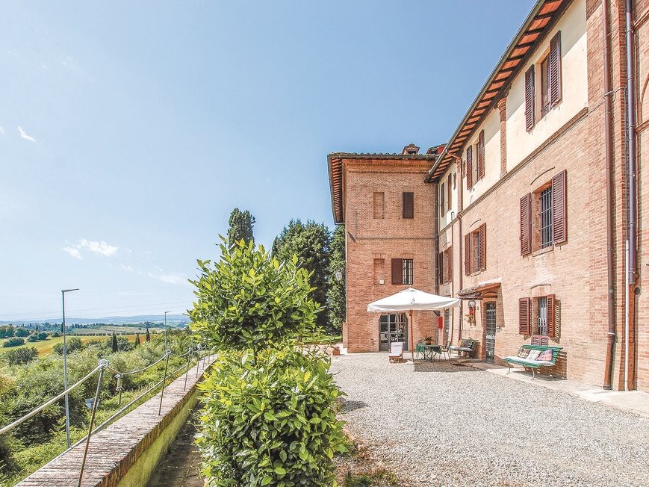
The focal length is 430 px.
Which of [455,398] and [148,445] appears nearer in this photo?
[148,445]

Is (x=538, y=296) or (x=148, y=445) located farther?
(x=538, y=296)

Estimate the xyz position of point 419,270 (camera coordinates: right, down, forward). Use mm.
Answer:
(4345, 1246, 19486)

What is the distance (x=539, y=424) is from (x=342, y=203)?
20017mm

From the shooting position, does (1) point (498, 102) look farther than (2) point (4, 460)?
Yes

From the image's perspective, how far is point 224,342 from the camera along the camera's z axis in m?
3.44

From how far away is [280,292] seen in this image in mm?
3446

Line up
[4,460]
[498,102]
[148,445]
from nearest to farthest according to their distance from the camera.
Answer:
[148,445], [4,460], [498,102]

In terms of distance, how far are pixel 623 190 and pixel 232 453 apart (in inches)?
303

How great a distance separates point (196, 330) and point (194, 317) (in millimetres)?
119

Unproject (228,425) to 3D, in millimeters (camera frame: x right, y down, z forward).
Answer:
(-623, 1192, 2850)

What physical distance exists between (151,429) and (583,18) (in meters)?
10.2

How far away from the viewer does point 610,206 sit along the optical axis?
7484 millimetres

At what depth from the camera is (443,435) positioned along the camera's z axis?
5.28 metres

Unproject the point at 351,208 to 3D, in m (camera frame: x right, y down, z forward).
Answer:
(1.23, -1.59, 19.31)

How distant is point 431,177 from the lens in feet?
63.0

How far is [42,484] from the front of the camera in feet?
9.46

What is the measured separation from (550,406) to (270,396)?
225 inches

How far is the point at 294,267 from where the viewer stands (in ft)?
11.8

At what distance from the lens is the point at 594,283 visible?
7.90 meters

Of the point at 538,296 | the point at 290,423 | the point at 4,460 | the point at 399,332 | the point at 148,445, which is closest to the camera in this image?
the point at 290,423

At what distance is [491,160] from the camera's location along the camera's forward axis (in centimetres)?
1345

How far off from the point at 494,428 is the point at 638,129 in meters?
5.61
